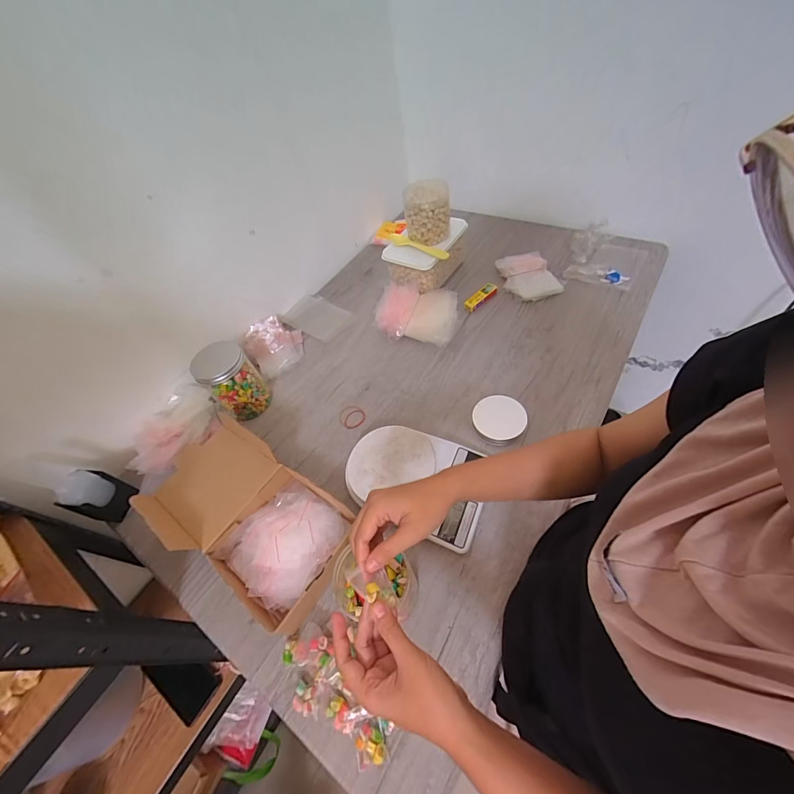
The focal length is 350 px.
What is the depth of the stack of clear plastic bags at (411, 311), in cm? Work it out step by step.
Edge pixels: (375, 316), (458, 316)
True size parallel to the image plane ≈ 17.6 cm
Size in the image = 458 - 375 = 83 px
Distance = focal length · true size / size in the image = 350 · 17.6 / 83 = 74.2 cm
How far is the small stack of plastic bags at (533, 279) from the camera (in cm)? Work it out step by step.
Edge pixels: (495, 262), (563, 290)
True size parallel to the image plane ≈ 16.3 cm
Size in the image = √((563 - 495)² + (290 - 262)²) = 74 px
Distance = focal length · true size / size in the image = 350 · 16.3 / 74 = 77.1 cm
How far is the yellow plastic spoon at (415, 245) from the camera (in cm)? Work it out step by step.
Edge pixels: (389, 236), (449, 256)
True size parallel to the image plane ≈ 13.7 cm
Size in the image = √((449 - 389)² + (256 - 236)²) = 63 px
Distance = focal length · true size / size in the image = 350 · 13.7 / 63 = 76.1 cm
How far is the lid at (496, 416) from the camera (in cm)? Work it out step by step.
Edge pixels: (471, 419), (528, 419)
True size parallel to the image plane ≈ 9.6 cm
Size in the image = 528 - 471 = 57 px
Distance = focal length · true size / size in the image = 350 · 9.6 / 57 = 58.9 cm
